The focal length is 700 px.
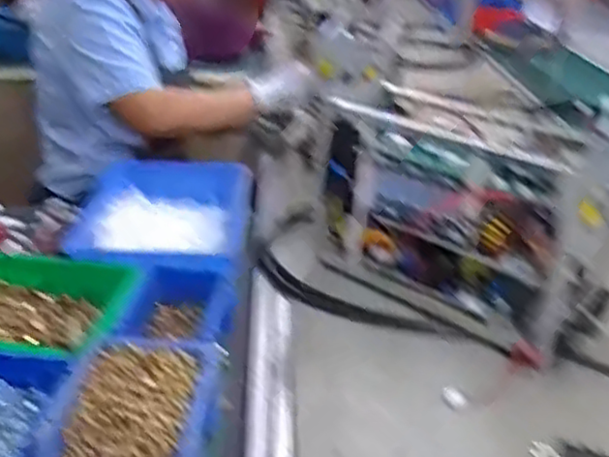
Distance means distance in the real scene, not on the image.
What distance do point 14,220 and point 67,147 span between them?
40.5cm

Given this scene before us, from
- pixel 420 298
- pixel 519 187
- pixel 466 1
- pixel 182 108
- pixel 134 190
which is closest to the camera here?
pixel 519 187

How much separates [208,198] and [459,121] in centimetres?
36.7

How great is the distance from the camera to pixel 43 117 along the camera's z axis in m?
1.367

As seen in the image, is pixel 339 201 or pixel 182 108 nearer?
pixel 339 201

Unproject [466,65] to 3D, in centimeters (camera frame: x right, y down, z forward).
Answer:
(45.5, -46.0, 199.9)

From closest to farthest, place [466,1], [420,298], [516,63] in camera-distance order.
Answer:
[420,298] < [516,63] < [466,1]

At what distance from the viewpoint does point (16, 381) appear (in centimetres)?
65.0

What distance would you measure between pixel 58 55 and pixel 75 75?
4.5 centimetres

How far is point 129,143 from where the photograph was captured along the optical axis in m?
1.371

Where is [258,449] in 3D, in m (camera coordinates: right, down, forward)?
(-0.044, 0.215, 0.681)

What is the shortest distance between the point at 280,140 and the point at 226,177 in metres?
0.394

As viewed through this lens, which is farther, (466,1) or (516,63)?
(466,1)

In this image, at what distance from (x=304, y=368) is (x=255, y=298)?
0.437 ft

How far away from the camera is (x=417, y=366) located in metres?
0.828

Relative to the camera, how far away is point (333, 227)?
100.4 centimetres

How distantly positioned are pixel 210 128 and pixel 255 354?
66.4 centimetres

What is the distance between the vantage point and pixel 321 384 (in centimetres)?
79.5

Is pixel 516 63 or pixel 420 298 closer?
pixel 420 298

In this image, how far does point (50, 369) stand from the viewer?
2.112ft

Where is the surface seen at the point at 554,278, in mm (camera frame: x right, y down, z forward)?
(266, 53, 759)

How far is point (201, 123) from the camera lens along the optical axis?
4.405ft

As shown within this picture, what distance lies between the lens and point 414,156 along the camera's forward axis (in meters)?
0.876
